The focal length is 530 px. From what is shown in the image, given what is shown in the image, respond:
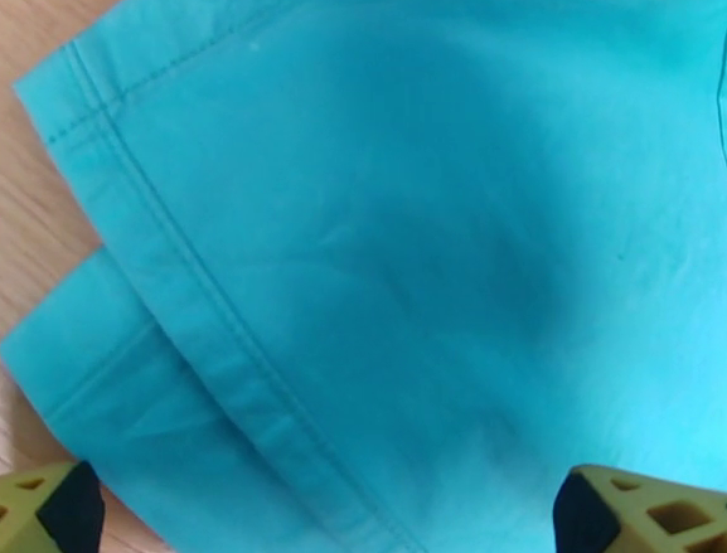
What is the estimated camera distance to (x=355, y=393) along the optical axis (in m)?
0.110

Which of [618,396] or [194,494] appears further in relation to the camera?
[618,396]

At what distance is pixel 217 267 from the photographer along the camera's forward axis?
0.101 m

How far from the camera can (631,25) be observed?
0.125 metres

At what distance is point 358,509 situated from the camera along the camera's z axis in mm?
111

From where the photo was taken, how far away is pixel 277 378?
10.5 centimetres

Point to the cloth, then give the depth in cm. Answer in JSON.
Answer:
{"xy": [427, 238], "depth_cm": 11.2}

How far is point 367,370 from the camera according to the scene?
4.34 inches

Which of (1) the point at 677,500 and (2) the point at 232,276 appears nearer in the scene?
(1) the point at 677,500

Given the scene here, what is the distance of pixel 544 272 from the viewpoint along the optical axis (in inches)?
4.79

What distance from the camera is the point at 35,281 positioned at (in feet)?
0.297

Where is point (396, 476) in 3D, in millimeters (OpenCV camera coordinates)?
(8, 45, 114)

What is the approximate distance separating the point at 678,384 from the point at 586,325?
49 millimetres

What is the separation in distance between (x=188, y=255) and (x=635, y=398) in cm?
12.5

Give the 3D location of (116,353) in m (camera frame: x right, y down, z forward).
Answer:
(-0.048, 0.016, 0.096)

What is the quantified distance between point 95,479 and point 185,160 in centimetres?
6.7

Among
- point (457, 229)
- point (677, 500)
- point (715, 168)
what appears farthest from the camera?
point (715, 168)
